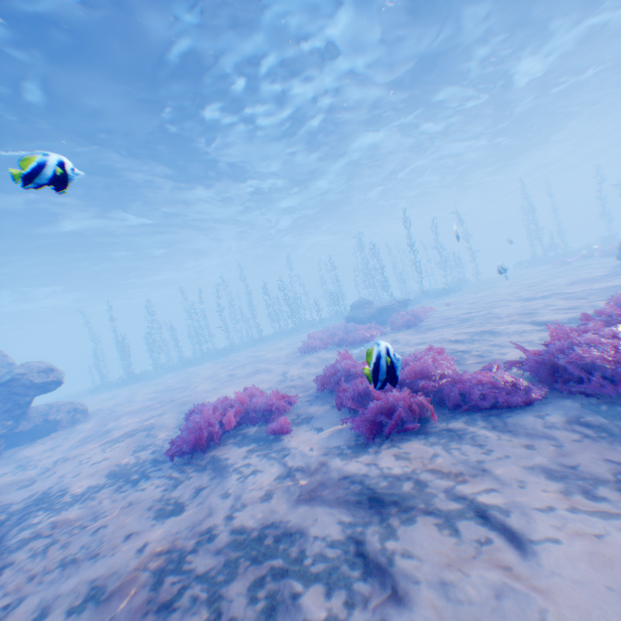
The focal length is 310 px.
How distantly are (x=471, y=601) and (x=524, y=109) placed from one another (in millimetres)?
33094

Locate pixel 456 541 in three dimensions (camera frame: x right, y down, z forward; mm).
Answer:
(1130, 1790, 2402)

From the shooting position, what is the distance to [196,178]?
21.2m

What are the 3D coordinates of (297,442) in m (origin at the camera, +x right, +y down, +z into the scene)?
(-0.21, 2.15, 5.04)

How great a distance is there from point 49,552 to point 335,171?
2756 centimetres

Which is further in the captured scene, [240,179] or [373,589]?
[240,179]

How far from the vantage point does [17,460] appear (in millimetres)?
9414

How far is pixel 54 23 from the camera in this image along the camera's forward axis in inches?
380

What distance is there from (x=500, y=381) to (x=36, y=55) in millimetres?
16454

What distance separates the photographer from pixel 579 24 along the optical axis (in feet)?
54.2

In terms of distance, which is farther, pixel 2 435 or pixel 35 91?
pixel 35 91

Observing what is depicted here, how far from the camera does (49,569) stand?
3.56 metres

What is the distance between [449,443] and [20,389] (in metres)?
14.1

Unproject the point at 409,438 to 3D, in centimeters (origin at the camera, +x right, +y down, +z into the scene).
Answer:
(134, 172, 418)

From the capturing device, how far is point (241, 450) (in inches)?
211

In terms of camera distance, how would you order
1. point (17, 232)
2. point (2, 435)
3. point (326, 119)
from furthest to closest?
point (17, 232)
point (326, 119)
point (2, 435)

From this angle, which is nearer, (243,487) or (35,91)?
(243,487)

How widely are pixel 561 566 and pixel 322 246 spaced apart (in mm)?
59008

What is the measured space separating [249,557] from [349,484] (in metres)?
1.24

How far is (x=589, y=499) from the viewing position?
8.04ft

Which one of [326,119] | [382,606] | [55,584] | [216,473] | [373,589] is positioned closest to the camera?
[382,606]

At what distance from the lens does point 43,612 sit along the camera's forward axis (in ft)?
9.62

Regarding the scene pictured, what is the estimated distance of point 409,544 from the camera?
8.19ft
